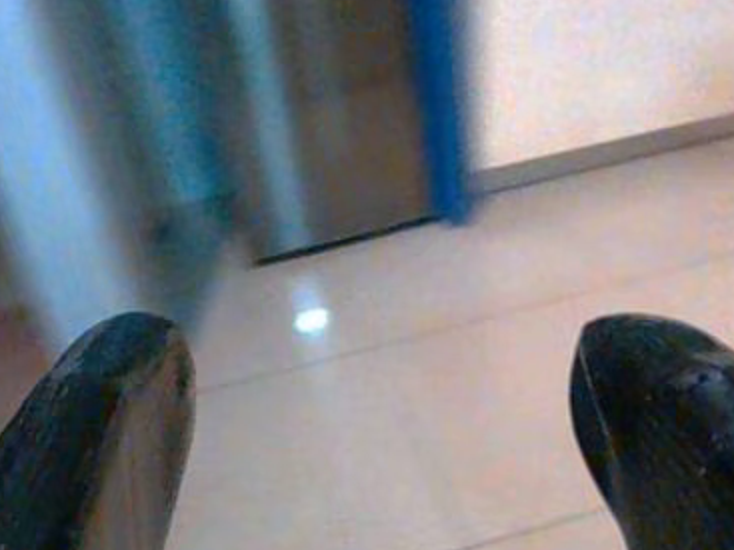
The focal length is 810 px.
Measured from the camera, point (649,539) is 86mm away.
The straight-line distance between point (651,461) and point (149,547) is 52mm.
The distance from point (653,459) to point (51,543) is 57mm.
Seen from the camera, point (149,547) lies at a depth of 83mm.
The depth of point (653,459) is 82mm.
